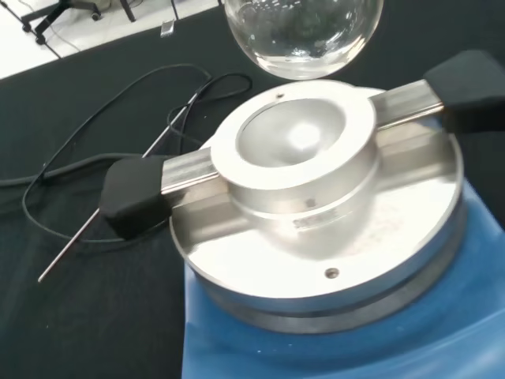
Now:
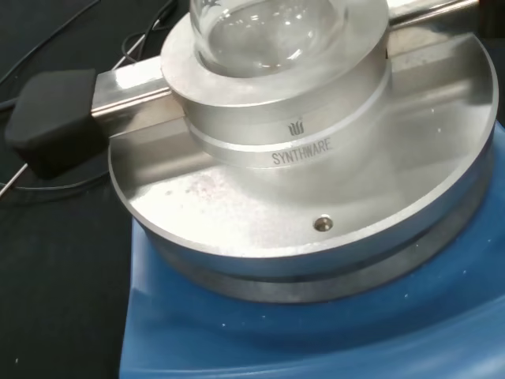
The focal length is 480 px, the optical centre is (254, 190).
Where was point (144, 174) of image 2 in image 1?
[197, 235]
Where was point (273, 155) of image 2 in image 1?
[294, 221]
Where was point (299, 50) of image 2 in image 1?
[312, 144]
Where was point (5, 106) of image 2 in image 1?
[68, 169]
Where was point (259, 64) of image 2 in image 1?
[283, 154]
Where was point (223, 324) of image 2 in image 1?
[259, 351]
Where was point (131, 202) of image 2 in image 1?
[189, 256]
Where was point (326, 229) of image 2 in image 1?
[334, 276]
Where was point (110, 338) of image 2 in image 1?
[164, 367]
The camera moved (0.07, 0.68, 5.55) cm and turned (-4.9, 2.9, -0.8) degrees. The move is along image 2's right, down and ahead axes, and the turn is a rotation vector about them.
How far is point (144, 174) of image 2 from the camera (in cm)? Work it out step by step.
Match in image 1: (197, 235)
Lens distortion: small
Without the rotation = (197, 235) rotated by (4.9, -2.9, 0.8) degrees = (172, 193)
Parallax in x = 172 - 144 = 28 px
Pixels from centre = 172 - 254 = -82 px
Depth = (focal length * move right - pixels from centre * move ahead) / parallax = (480 * 0.07 - (-82) * 5.55) / 28 = (33.6 - (-455.1)) / 28 = 488.7 / 28 = 17.5 cm
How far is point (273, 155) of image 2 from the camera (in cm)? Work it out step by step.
Match in image 1: (294, 221)
Lens distortion: small
Without the rotation = (294, 221) rotated by (4.9, -2.9, 0.8) degrees = (269, 180)
Parallax in y = 180 - 155 = 25 px
Pixels from centre = 180 - 190 = -10 px
Depth = (focal length * move down - pixels from centre * move ahead) / parallax = (480 * 0.68 - (-10) * 5.55) / 25 = (326.4 - (-55.5)) / 25 = 381.9 / 25 = 15.3 cm
